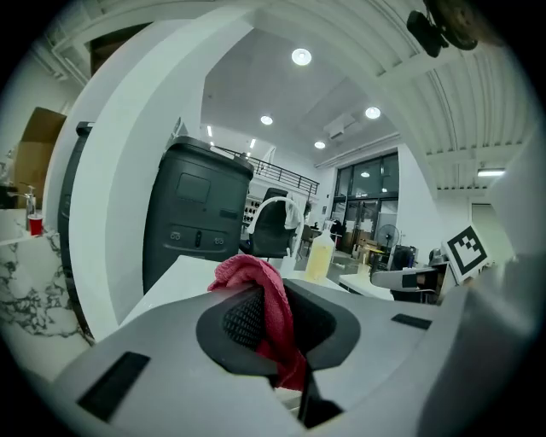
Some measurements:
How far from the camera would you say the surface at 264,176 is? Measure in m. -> 5.941 m
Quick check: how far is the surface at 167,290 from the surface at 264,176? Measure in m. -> 6.075 m
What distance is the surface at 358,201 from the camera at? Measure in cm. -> 561.3 cm
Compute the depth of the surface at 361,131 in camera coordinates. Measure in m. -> 4.640 m
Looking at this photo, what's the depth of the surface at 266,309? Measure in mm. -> 88 mm
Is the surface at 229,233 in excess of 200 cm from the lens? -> no
